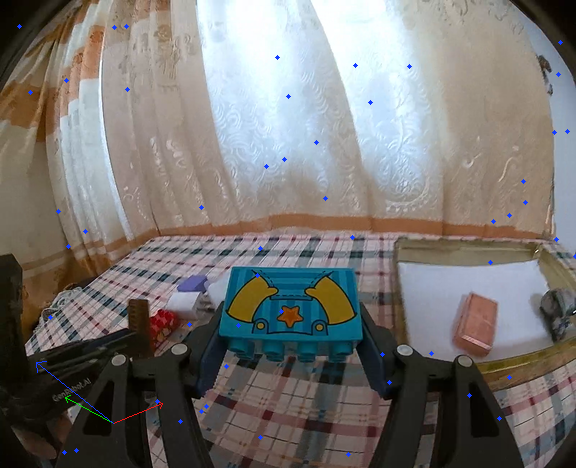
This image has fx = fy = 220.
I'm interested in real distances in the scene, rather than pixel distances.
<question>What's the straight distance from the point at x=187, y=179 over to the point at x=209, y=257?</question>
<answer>211 mm</answer>
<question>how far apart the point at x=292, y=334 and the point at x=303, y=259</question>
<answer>283 mm</answer>
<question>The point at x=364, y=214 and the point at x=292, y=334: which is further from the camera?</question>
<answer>the point at x=364, y=214</answer>
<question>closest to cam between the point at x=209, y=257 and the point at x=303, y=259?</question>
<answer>the point at x=303, y=259</answer>
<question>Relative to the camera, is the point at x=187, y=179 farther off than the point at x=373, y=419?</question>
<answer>yes</answer>
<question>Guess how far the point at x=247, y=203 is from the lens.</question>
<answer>462 mm</answer>
